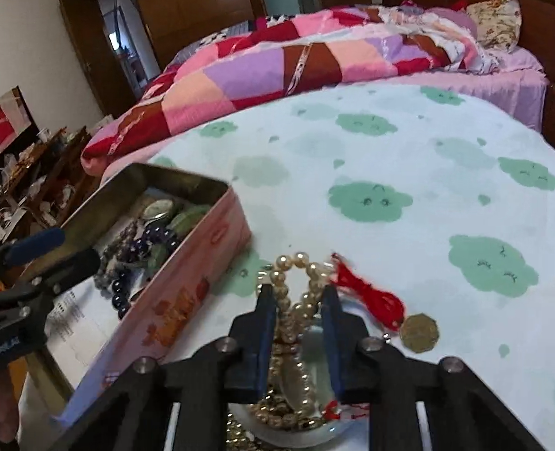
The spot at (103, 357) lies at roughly 0.11 m from the camera.
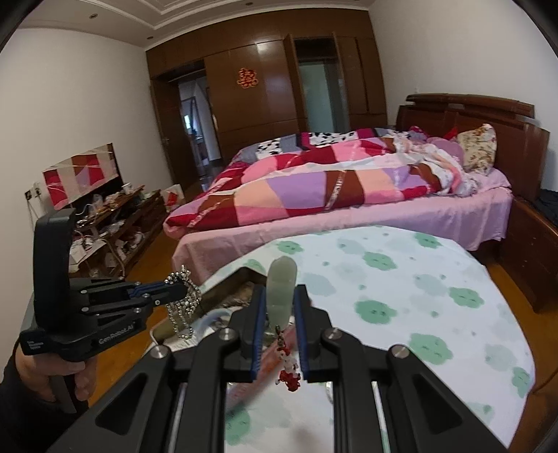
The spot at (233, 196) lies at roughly 1.00 m from the camera.
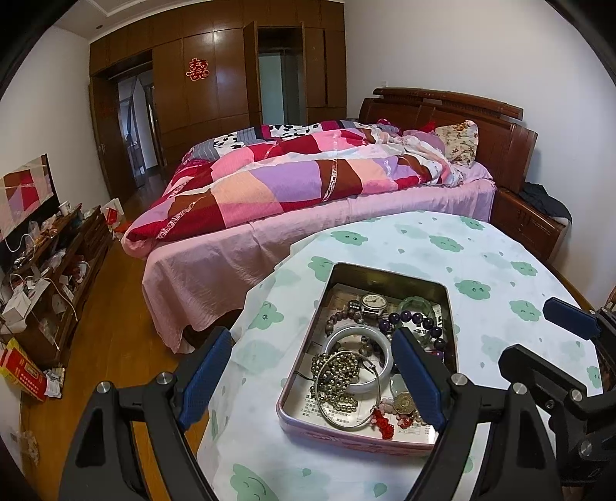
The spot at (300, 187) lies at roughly 0.82 m from the camera.
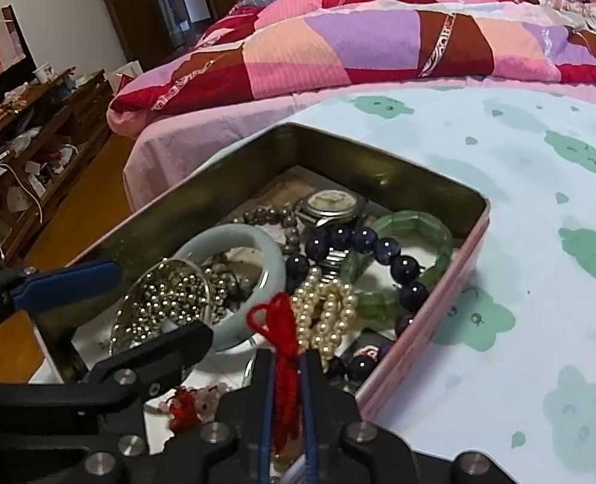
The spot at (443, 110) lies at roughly 0.31 m from the camera.
